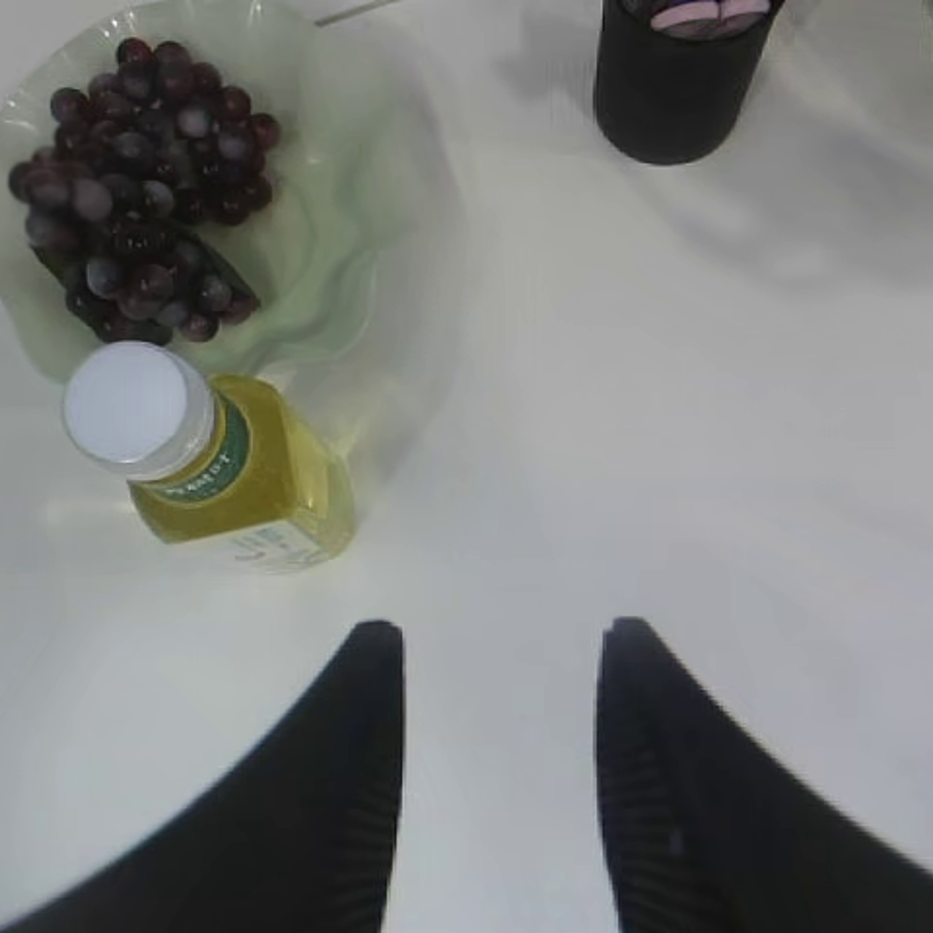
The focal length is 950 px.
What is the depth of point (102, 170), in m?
0.453
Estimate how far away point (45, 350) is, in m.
0.458
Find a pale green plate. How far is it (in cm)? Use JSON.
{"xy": [311, 251], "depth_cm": 51.3}
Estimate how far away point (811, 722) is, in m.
0.445
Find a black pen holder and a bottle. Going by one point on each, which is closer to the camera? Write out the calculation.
Black pen holder: at (669, 96), depth ≈ 45.3 cm
Bottle: at (224, 471), depth ≈ 32.4 cm
Depths: 32.4 < 45.3
Closer to the camera: bottle
